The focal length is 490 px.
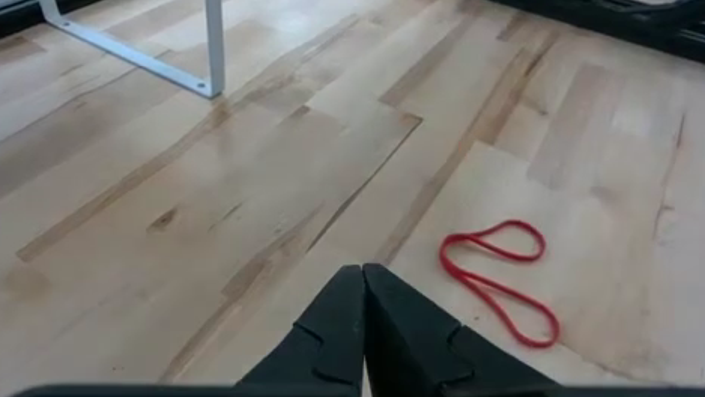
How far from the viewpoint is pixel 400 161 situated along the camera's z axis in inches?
14.03

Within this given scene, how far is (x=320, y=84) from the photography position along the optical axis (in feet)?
1.375

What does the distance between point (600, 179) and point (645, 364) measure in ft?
0.492

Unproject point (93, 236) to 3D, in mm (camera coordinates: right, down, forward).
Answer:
(-152, 22, 274)

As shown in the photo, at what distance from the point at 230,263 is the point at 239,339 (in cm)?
4.8

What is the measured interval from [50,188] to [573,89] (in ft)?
1.440

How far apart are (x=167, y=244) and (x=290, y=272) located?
0.075 m

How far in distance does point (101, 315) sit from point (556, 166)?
1.055 ft

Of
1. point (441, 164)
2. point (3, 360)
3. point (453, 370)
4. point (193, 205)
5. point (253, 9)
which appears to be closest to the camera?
point (453, 370)

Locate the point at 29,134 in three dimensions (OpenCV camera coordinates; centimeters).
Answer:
(-23.2, -4.6, 33.1)

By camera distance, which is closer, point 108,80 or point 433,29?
point 108,80

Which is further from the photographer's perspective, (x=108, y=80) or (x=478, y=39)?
(x=478, y=39)

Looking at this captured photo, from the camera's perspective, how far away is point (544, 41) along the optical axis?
528mm

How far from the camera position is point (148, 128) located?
350 millimetres

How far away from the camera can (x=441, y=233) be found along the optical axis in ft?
1.018

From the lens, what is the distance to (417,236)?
305 mm

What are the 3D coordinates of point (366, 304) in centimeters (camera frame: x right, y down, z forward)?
(0.2, 1.9, 8.6)

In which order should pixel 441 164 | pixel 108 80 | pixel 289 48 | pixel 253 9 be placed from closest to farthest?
pixel 441 164, pixel 108 80, pixel 289 48, pixel 253 9

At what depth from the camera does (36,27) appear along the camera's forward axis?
1.435ft

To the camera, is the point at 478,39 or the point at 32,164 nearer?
the point at 32,164

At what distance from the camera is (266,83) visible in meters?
0.412

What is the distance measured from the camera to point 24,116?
34.4 centimetres

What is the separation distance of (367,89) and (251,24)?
0.508 ft
